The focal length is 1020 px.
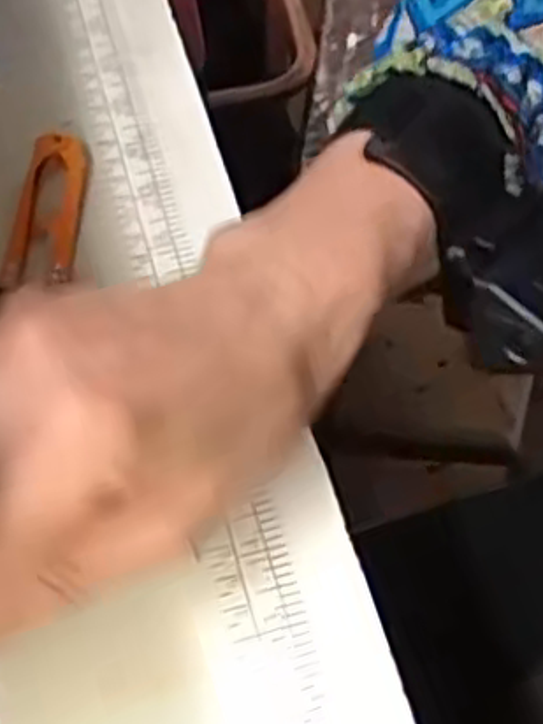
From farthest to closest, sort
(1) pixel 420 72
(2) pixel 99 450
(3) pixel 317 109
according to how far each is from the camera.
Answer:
(3) pixel 317 109, (1) pixel 420 72, (2) pixel 99 450

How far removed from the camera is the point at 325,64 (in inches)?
33.29

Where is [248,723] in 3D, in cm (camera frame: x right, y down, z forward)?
(-0.6, 9.8, 26.9)

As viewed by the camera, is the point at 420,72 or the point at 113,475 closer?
the point at 113,475

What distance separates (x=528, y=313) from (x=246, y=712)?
0.14 metres

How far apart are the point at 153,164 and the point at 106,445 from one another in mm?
192

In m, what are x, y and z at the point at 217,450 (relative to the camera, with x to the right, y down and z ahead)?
(-0.013, 0.022, 0.254)

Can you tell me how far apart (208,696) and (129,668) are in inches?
0.94

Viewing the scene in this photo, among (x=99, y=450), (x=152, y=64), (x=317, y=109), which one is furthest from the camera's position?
(x=317, y=109)

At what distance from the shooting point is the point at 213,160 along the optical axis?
0.40 meters

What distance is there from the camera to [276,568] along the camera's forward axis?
11.70 inches

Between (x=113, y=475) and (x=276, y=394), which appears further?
(x=276, y=394)

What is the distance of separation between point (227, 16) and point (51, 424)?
831mm

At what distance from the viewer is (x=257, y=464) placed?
0.27 meters

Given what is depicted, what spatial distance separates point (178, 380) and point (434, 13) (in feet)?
0.60

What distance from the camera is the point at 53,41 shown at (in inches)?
17.26

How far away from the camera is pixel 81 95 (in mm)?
420

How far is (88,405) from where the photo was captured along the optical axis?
0.768 ft

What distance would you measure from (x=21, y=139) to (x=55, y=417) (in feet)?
0.65

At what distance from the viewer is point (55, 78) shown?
42.6cm

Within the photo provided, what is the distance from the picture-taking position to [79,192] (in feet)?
1.28

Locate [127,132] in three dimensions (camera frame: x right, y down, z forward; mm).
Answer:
(-54, -87, 411)

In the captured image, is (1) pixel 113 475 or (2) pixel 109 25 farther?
(2) pixel 109 25
